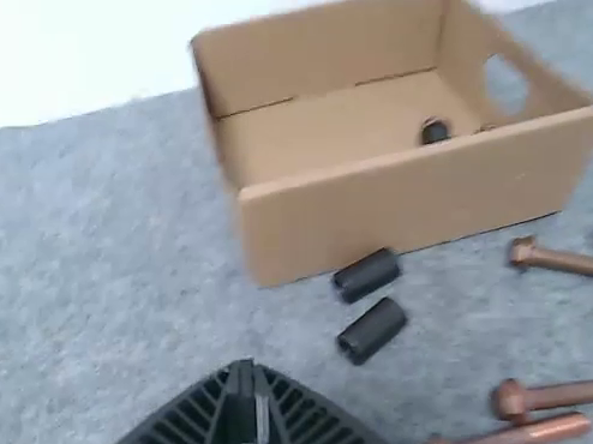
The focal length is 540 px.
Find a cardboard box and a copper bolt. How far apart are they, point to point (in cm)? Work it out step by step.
Cardboard box: pixel (321, 94), depth ~ 42.6 cm
Copper bolt: pixel (526, 253), depth ~ 28.5 cm
Difference across the image ~ 16.6 cm
Depth difference = 42.6 - 28.5 = 14.1 cm
Straight-line distance = sqrt(difference across the image**2 + depth difference**2) = sqrt(16.6**2 + 14.1**2) = 21.8 cm
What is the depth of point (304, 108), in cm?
41.7
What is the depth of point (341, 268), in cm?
30.7
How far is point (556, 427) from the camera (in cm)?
22.9
